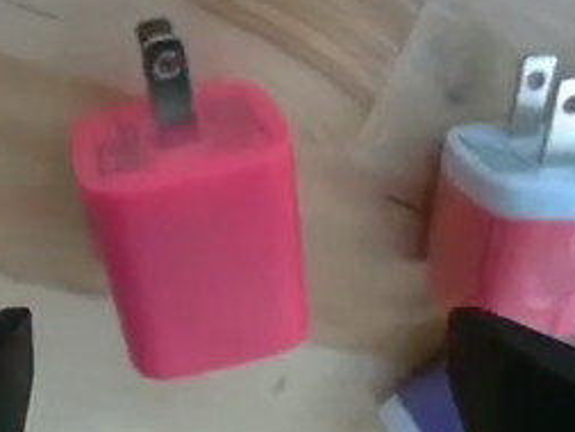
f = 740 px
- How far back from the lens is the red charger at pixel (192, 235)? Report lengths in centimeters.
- approx. 10.8 centimeters
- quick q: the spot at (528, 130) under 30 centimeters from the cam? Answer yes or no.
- yes
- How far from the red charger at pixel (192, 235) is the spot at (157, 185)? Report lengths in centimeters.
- approx. 1.0 centimeters
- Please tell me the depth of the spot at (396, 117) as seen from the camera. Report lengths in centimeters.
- approx. 14.8 centimeters
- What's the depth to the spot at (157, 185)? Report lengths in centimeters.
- approx. 10.3 centimeters
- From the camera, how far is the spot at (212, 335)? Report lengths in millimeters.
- approx. 118 millimeters
